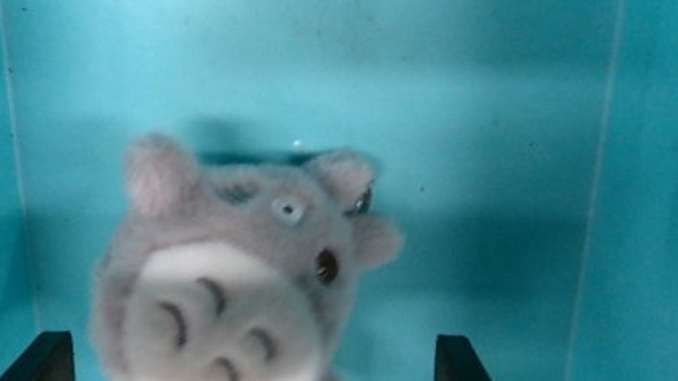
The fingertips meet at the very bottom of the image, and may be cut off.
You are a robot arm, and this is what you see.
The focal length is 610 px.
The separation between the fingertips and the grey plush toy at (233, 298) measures 0.020 metres.
